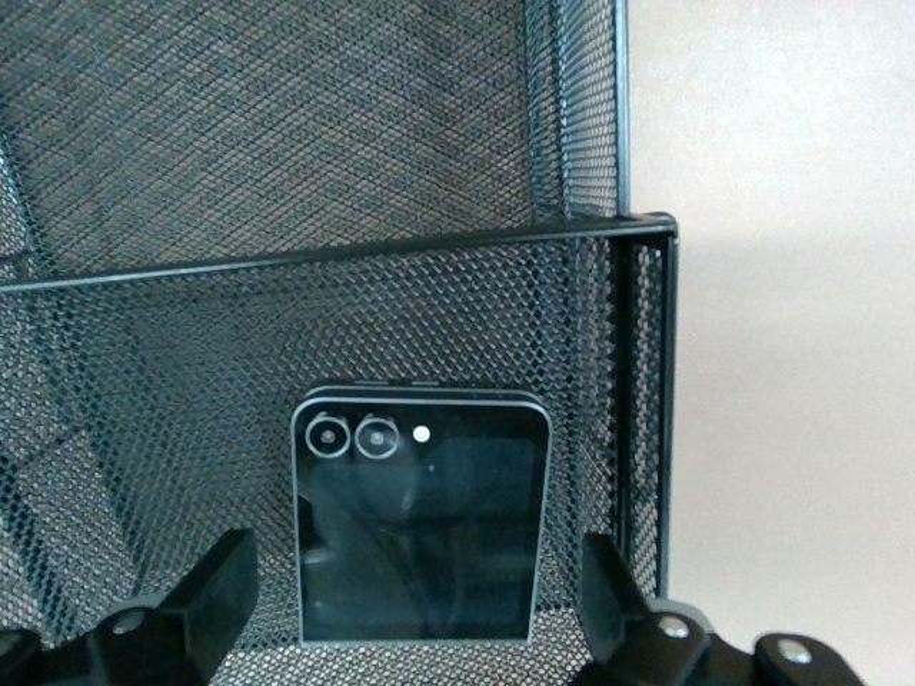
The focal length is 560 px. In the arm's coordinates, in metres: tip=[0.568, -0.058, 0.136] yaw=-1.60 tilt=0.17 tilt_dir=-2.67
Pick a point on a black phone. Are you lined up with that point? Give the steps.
Black phone: at (421, 479)
Where the gripper would land: (424, 546)
Gap right in the picture ≈ 0.000 m
Gap up in the picture ≈ 0.025 m
Picture right, in the arm's axes = (cos(yaw), sin(yaw)) = (cos(-1.60), sin(-1.60)) = (-0.029, -1.000)
Picture up, in the arm's axes = (-sin(yaw), cos(yaw)) = (1.000, -0.029)
Move = gap right × picture right + gap up × picture up = 0.000 × (-0.029, -1.000) + 0.025 × (1.000, -0.029) = (0.025, -0.001) m
Goal = tip + move = (0.568, -0.058) + (0.025, -0.001) = (0.593, -0.059) m
Length of the move = √(0.025² + (-0.001)²) = 0.025 m
Lined up (within 0.02 m)? 0.025 ≥ 0.02, so no
